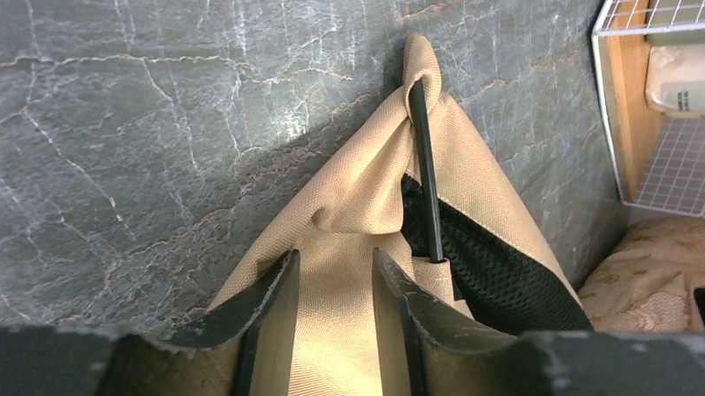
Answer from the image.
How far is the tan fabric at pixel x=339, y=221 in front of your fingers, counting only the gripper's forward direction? I'd say 1.2 cm.
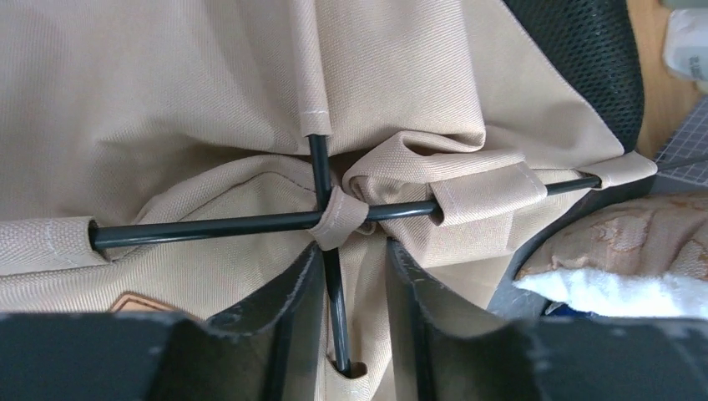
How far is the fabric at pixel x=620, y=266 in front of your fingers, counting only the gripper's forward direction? I'd say 10.2 cm.
